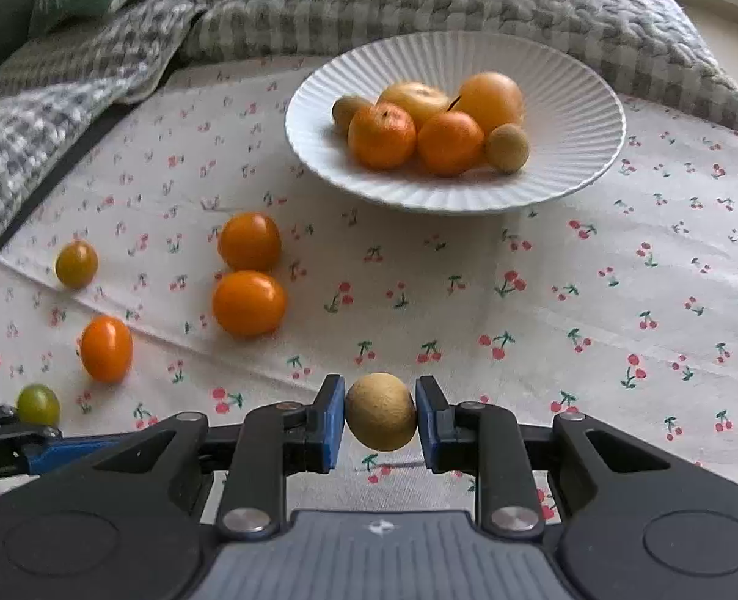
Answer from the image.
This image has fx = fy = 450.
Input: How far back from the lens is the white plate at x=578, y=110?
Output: 0.254 m
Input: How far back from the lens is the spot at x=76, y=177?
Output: 0.347 m
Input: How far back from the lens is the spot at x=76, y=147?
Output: 0.357 m
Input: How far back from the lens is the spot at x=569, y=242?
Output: 0.238 m
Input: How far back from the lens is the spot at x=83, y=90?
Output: 0.362 m
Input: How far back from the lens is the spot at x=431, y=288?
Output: 0.229 m
